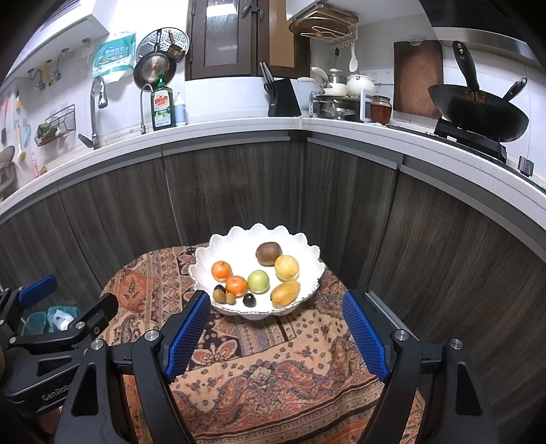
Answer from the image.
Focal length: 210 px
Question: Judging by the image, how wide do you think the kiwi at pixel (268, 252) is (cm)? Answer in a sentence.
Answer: The kiwi at pixel (268, 252) measures 6.2 centimetres across.

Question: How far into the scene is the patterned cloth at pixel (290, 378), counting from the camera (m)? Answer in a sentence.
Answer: Looking through the camera, the patterned cloth at pixel (290, 378) is about 0.278 metres away.

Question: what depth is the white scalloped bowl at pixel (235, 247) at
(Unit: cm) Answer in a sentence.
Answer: The white scalloped bowl at pixel (235, 247) lies at roughly 52.9 centimetres from the camera.

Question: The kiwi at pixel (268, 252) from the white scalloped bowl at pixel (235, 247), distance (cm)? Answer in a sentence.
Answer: The direct distance between the kiwi at pixel (268, 252) and the white scalloped bowl at pixel (235, 247) works out to 9.4 centimetres.

